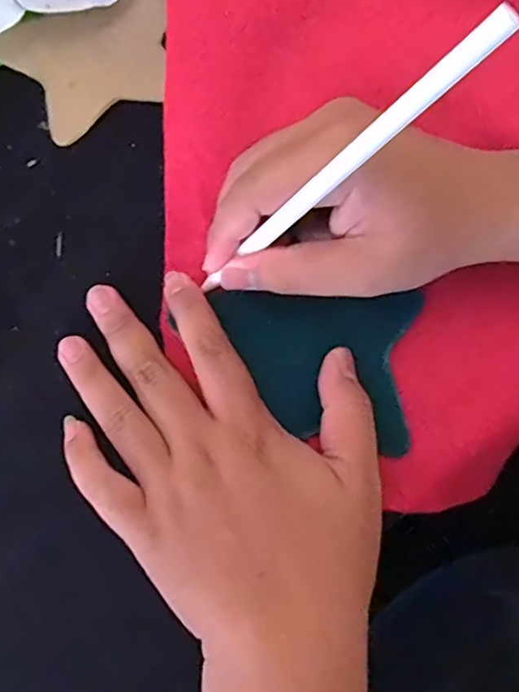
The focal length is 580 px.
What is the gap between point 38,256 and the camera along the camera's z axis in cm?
28.4

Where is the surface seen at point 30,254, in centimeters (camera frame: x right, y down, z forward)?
(-11.6, -4.6, 28.4)

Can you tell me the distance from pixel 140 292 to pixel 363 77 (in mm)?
166

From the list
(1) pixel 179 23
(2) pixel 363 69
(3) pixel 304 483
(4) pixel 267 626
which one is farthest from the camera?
(2) pixel 363 69

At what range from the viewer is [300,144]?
22.5cm

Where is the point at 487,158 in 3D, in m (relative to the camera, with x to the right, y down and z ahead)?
(0.100, -0.083, 0.258)

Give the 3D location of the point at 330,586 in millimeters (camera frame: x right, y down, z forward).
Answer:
(26, 90, 230)

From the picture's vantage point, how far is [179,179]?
27.9 cm

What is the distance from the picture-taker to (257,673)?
0.696 feet

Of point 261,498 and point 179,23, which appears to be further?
point 179,23

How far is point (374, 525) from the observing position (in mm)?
248

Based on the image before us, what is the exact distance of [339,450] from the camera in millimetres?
253

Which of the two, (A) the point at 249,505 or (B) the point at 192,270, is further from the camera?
(B) the point at 192,270

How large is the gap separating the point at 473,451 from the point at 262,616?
0.14 meters

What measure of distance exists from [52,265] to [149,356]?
7.2 centimetres

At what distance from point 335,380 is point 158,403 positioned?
0.08 m

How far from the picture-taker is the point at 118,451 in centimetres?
25.6

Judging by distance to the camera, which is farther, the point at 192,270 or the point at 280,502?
the point at 192,270

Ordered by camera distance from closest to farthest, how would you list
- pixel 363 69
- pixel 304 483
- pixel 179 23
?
1. pixel 304 483
2. pixel 179 23
3. pixel 363 69

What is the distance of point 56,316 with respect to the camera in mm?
279

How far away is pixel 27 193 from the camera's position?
29.0 centimetres

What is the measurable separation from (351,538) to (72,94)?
25.9 centimetres

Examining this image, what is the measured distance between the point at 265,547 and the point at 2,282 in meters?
0.18
